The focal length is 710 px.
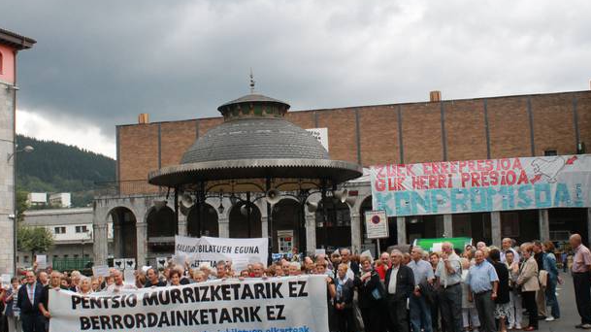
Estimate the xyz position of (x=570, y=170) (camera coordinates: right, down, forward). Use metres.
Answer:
(17.32, 0.28, 44.98)

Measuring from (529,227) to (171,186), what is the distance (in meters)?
38.6

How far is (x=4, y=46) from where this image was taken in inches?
1610

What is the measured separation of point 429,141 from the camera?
182ft

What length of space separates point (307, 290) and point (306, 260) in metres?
1.34

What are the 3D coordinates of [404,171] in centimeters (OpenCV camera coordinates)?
(704, 35, 4602)

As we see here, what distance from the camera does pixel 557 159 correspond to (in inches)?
1776

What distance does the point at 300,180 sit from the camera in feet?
71.1

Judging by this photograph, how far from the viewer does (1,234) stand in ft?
130

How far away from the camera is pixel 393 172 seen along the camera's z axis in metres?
46.3

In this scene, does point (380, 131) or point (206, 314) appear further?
point (380, 131)

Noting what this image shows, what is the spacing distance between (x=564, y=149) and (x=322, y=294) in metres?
45.9

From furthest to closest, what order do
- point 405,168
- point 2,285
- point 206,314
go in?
point 405,168 → point 2,285 → point 206,314

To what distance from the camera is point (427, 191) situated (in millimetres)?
45899

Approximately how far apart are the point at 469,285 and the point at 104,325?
717 cm

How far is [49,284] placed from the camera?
558 inches

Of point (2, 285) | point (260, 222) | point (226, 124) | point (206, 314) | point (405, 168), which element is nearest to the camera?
point (206, 314)

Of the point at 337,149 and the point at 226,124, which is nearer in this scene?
the point at 226,124

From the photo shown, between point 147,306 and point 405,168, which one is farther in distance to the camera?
point 405,168

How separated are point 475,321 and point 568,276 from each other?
24.5 m

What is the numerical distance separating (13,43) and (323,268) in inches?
1309

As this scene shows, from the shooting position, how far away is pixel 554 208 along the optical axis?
47989 millimetres

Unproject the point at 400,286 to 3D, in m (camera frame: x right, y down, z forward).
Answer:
(2.00, 2.31, 13.55)
